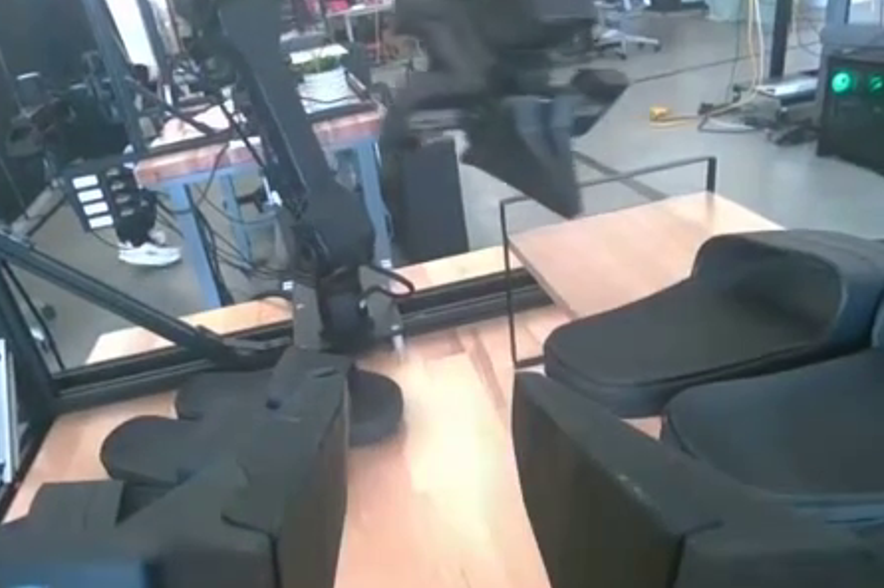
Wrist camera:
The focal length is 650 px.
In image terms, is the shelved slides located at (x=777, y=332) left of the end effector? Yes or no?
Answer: No
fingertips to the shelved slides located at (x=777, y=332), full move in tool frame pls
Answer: 0.205 m right, 0.081 m down, 0.220 m forward
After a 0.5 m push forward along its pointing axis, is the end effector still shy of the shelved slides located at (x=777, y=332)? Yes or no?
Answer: No
